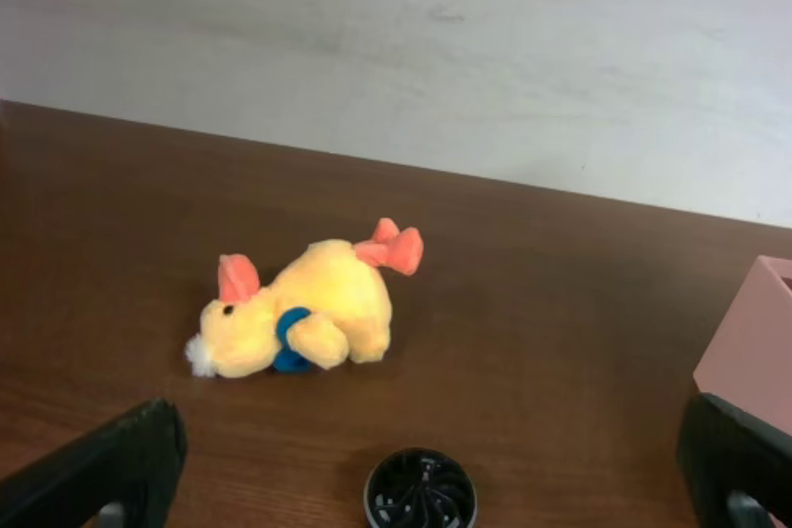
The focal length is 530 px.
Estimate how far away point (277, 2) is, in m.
0.540
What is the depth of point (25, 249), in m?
0.385
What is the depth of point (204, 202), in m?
0.479
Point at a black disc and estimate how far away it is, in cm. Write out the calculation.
Location: (421, 494)
Opposite edges: (366, 488), (472, 488)
Span in pixels = 472 - 366 = 106 px
Actual span ≈ 5.0 cm
Depth = focal length · actual span / span in pixels = 530 · 5.0 / 106 = 25.0 cm
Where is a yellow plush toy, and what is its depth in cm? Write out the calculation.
Location: (291, 325)
Opposite edges: (295, 260), (320, 366)
Span in pixels = √((320 - 295)² + (366 - 260)²) = 109 px
Actual span ≈ 6.6 cm
Depth = focal length · actual span / span in pixels = 530 · 6.6 / 109 = 32.1 cm
